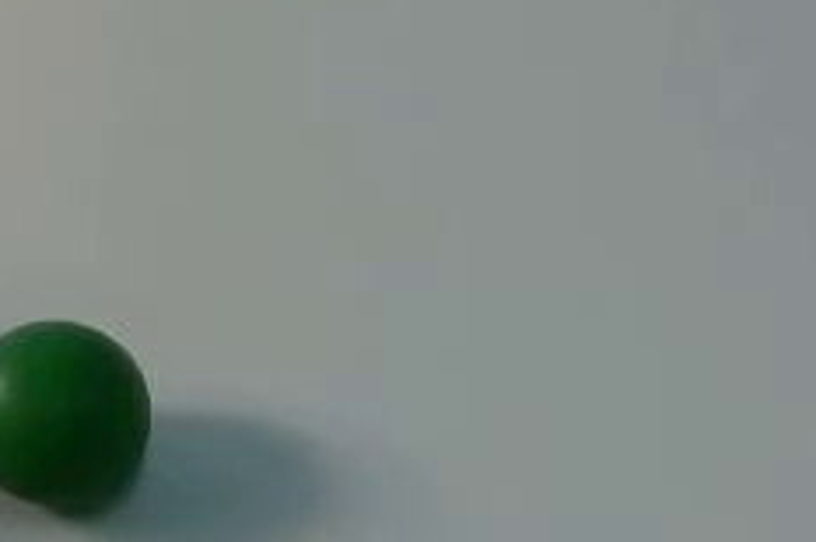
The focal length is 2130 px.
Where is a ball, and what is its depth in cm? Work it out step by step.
Location: (57, 410)
Edge pixels: (28, 497), (84, 328)
Size in the image = √((84 - 28)² + (497 - 328)²) = 178 px
Physical size ≈ 4.1 cm
Depth = focal length × physical size / size in the image = 2130 × 4.1 / 178 = 49.1 cm
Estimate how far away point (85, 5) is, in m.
0.629
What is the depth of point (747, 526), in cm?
48.6
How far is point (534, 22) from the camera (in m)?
0.612
